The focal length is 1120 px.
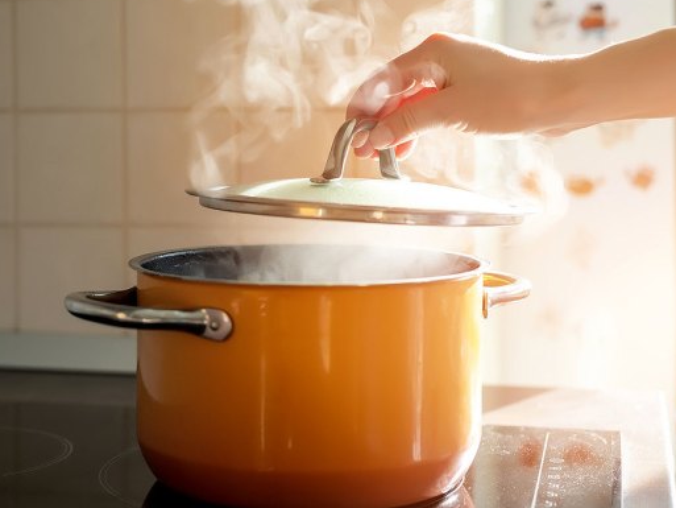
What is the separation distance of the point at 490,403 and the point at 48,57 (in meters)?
0.67

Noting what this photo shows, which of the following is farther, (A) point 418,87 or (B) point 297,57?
(B) point 297,57

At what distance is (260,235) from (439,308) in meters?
0.58

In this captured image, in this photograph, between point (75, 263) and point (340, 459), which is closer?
point (340, 459)

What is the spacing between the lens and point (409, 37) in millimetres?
1260

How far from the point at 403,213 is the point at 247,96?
58 cm

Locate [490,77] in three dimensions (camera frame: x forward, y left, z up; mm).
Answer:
(903, -123, 142)

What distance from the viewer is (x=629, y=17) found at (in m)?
1.62

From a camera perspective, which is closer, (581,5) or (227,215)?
(227,215)

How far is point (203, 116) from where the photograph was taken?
52.0 inches

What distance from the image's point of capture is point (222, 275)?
975mm

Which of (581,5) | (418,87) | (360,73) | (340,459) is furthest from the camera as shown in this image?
(581,5)

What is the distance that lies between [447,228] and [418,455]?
0.53m

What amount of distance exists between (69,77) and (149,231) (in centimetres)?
21

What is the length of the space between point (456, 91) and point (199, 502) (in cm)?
38

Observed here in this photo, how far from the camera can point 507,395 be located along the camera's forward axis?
1.20 m

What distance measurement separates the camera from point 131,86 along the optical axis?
4.38 feet

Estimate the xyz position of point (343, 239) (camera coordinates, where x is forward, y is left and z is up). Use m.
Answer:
(1.30, -0.01, 0.02)

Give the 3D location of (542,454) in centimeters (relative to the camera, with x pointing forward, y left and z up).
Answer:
(95, -17, -17)

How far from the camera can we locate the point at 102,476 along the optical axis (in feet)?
2.93

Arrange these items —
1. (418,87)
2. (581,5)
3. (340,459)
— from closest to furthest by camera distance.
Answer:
(340,459), (418,87), (581,5)

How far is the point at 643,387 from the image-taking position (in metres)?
1.69

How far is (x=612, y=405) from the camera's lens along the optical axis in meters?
1.14
